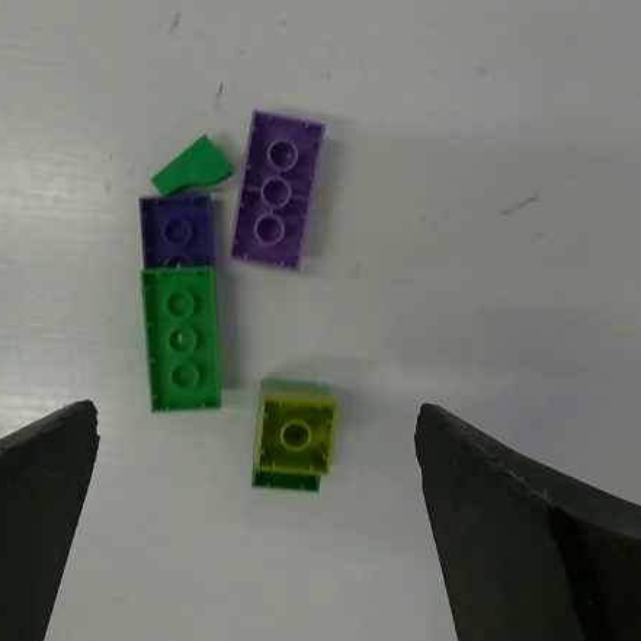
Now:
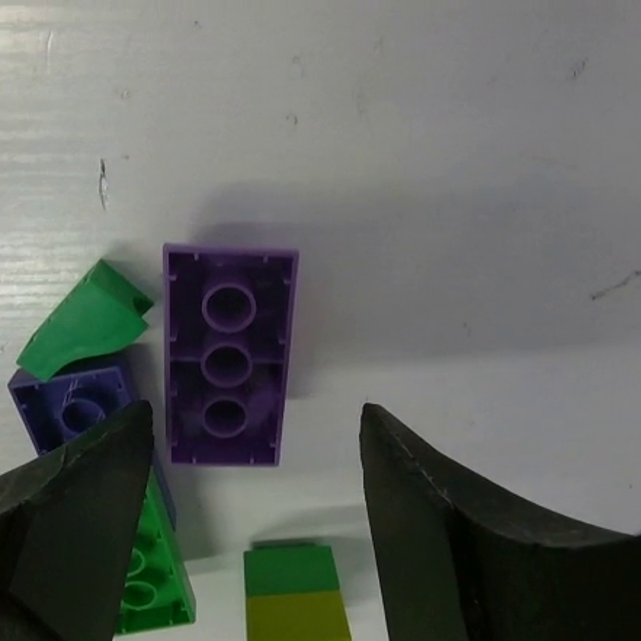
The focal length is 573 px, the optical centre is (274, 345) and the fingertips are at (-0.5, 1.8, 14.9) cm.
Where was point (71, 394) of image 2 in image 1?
[175, 212]
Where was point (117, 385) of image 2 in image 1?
[203, 214]
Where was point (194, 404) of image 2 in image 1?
[252, 220]
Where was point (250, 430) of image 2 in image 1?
[285, 243]
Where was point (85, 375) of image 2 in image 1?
[187, 200]
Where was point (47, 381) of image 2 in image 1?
[164, 198]
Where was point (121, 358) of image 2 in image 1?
[208, 199]
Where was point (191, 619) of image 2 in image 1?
[218, 405]
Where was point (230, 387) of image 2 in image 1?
[275, 208]
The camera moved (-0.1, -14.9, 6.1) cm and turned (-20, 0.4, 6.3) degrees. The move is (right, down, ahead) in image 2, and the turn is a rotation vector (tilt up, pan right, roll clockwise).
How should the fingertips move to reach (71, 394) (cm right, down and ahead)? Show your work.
In image 1: (175, 212)
Lens distortion: small
Without the rotation = (175, 212) rotated by (20, -0.4, -6.3) degrees = (126, -13)
Disparity in y = -13 - 394 = -407 px
Pixels from centre = -13 - 345 = -358 px
Depth = (focal length * move down - pixels from centre * move ahead) / disparity = (573 * (-14.9) - (-358) * 6.1) / (-407) = (-8537.7 - (-2183.8)) / (-407) = -6353.9 / (-407) = 15.6 cm
Right of the camera = (x - centre x) * depth / focal length = (71 - 274) * 15.6 / 573 = -5.5 cm
Down from the camera = (y - centre y) * depth / focal length = (394 - 345) * 15.6 / 573 = 1.3 cm
From the fingertips = (right, down, depth) - fingertips = (-5.5, 1.3, 15.6) - (-0.5, 1.8, 14.9) = (-5.0, -0.5, 0.7) cm
Between the fingers? no
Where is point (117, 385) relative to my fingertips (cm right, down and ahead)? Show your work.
In image 1: (203, 214)
Lens distortion: small
Without the rotation = (203, 214) rotated by (20, -0.4, -6.3) degrees = (159, -14)
Disparity in y = -14 - 385 = -399 px
Pixels from centre = -14 - 345 = -359 px
Depth = (focal length * move down - pixels from centre * move ahead) / disparity = (573 * (-14.9) - (-359) * 6.1) / (-399) = (-8537.7 - (-2189.9)) / (-399) = -6347.8 / (-399) = 15.9 cm
Right of the camera = (x - centre x) * depth / focal length = (117 - 274) * 15.9 / 573 = -4.4 cm
Down from the camera = (y - centre y) * depth / focal length = (385 - 345) * 15.9 / 573 = 1.1 cm
From the fingertips = (right, down, depth) - fingertips = (-4.4, 1.1, 15.9) - (-0.5, 1.8, 14.9) = (-3.9, -0.7, 1.0) cm
Between the fingers? maybe
